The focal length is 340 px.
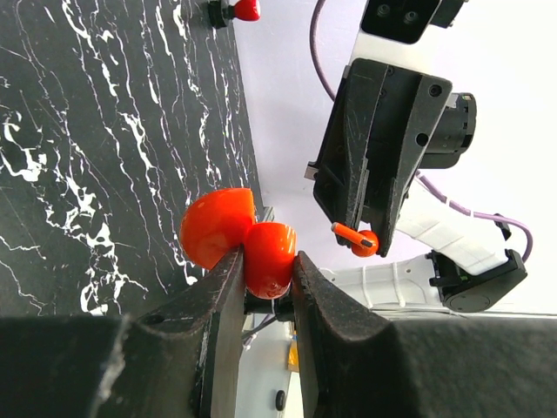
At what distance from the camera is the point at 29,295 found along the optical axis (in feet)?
0.741

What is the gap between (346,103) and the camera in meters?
0.222

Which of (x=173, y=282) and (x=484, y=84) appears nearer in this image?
(x=173, y=282)

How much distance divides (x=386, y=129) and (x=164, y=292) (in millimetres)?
292

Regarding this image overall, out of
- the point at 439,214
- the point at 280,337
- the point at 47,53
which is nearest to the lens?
the point at 47,53

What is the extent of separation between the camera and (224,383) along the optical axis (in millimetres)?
85

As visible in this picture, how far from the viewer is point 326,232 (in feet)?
2.880

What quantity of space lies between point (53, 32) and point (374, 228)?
0.888 ft

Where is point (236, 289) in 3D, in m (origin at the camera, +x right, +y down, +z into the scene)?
(-0.012, 0.025, 0.110)

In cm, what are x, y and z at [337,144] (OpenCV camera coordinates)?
(4.7, -4.8, 24.5)

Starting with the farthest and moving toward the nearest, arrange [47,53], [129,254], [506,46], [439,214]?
[506,46]
[439,214]
[129,254]
[47,53]

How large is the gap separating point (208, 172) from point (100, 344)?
495 millimetres

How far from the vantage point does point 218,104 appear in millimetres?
560

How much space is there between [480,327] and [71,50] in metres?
0.325

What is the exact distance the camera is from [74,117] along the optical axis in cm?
26.8

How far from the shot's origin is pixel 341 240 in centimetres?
20.0

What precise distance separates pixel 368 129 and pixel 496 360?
20.0cm

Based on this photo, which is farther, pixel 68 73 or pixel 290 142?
pixel 290 142

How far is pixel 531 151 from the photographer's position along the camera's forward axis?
26.38 inches

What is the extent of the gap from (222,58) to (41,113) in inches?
15.88

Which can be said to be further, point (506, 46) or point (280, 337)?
point (280, 337)

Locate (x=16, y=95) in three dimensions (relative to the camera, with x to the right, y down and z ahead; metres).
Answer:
(-0.168, -0.076, 0.221)

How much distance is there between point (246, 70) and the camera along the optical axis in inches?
27.67
